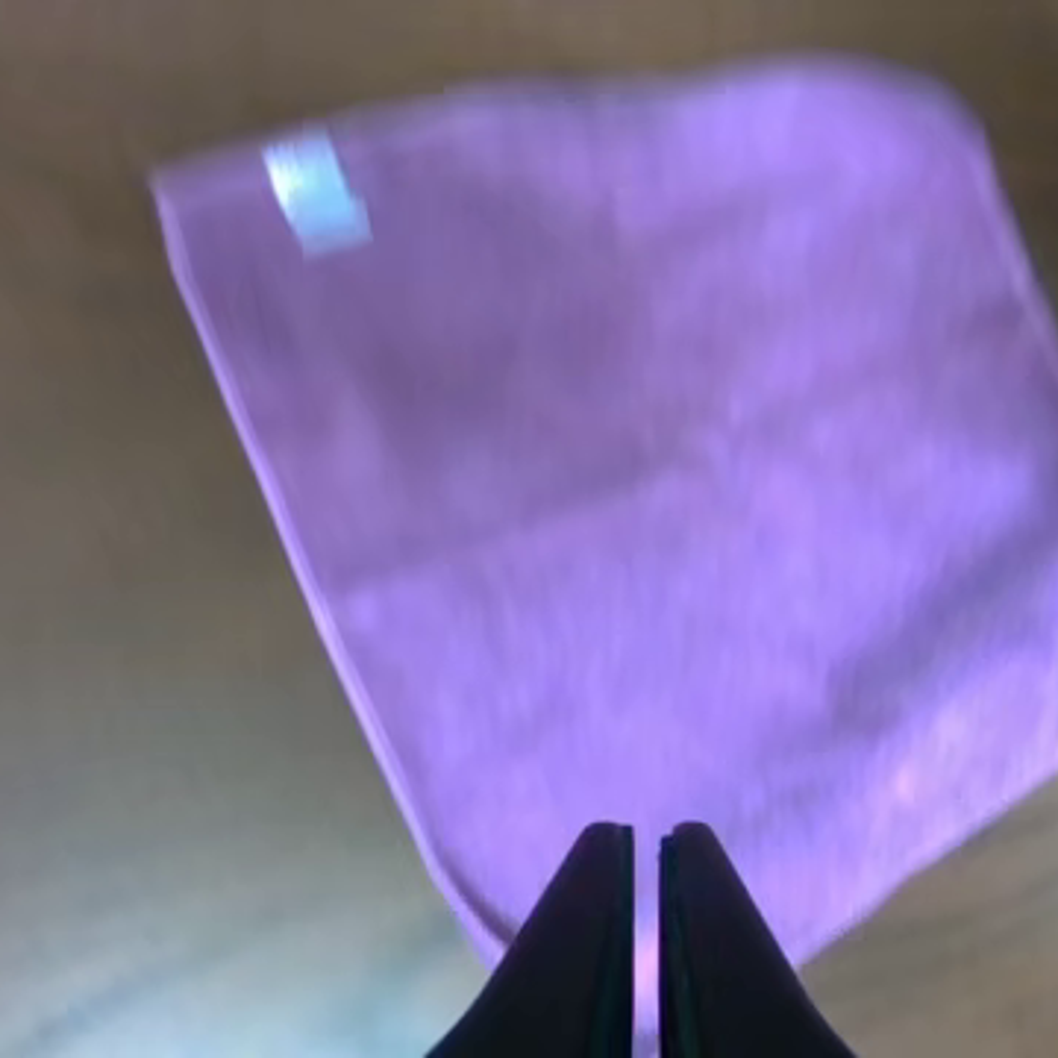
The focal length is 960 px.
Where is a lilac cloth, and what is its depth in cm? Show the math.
Location: (695, 468)
Endpoints: (523, 84), (880, 900)
Size in the image = √((880 − 523)² + (900 − 84)²) = 891 px
Actual size ≈ 30.4 cm
Distance from the camera = focal length × actual size / size in the image = 960 × 30.4 / 891 = 32.8 cm
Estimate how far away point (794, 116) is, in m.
0.359
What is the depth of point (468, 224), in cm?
31.3
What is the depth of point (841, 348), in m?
0.351
